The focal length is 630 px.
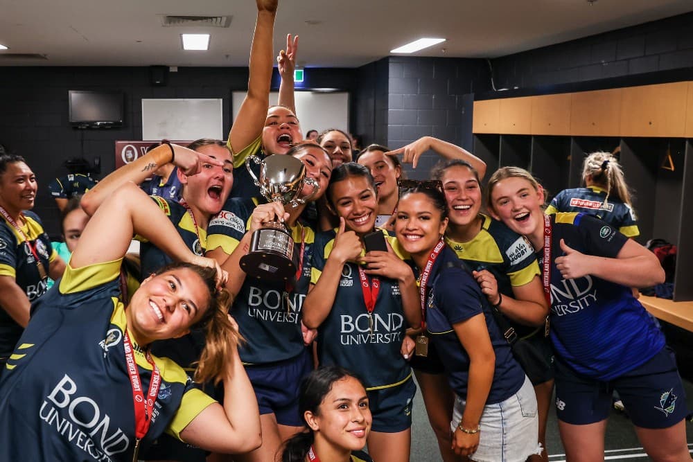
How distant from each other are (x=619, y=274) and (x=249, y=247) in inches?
49.9

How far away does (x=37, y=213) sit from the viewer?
1001cm

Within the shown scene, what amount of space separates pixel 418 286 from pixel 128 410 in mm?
1094

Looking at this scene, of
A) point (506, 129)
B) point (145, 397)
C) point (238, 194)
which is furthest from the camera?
point (506, 129)

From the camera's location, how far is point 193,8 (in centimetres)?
520

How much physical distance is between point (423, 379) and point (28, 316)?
174 centimetres

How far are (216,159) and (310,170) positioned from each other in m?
0.36

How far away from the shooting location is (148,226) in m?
1.73

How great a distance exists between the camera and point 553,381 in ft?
8.39

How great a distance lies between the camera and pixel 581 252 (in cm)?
228

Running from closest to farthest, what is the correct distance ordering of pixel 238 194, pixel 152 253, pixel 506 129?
pixel 152 253 < pixel 238 194 < pixel 506 129

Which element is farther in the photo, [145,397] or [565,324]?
[565,324]

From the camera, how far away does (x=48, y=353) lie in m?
1.51

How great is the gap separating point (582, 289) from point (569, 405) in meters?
0.46

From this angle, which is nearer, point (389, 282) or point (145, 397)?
point (145, 397)

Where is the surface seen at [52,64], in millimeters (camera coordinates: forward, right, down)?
(10000, -4691, -2663)

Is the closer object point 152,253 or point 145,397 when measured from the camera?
point 145,397

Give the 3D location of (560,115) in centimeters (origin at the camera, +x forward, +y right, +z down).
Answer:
(620, 212, -114)

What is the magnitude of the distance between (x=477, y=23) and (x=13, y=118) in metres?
8.06

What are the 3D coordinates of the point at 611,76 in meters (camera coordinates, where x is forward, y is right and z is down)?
(6.27, 2.65, -1.55)

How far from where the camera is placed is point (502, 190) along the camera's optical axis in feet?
7.77

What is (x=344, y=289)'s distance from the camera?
2146mm

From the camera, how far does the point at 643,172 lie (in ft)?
17.7
